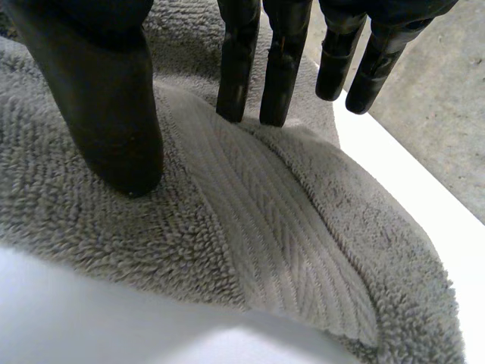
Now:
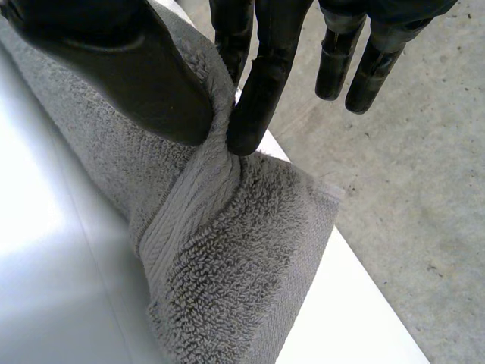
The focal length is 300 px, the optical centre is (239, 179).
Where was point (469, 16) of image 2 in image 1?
out of view
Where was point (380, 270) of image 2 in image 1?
out of view
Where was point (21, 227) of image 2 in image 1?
out of view
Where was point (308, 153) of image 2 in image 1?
[410, 114]
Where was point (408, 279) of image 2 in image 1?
out of view
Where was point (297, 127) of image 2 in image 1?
[389, 81]
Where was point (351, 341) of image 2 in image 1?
out of view
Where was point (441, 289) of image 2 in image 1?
out of view
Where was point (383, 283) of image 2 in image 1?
out of view
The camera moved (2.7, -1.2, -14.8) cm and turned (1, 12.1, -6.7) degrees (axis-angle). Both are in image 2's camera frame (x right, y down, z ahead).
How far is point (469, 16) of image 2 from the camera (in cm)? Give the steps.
Same point in image 1: out of view, so can't triangulate
Depth ≈ 53.5 cm
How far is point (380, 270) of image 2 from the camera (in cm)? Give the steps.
Same point in image 1: out of view, so can't triangulate
Depth ≈ 60.1 cm
